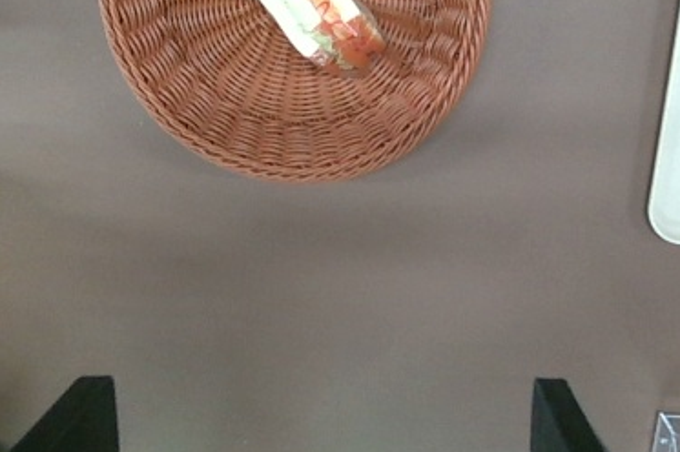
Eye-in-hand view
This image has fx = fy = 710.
Input: How far does the basket located at (177, 88) sit to either side of the jaws, in centimetres? A rough figure will do.
Output: Left 15 cm.
Input: Report the distance the basket located at (177, 88) lies ahead of the fingertips along the gripper's heading. Give it in centimetres. A rough figure will do.
Output: ~42 cm.
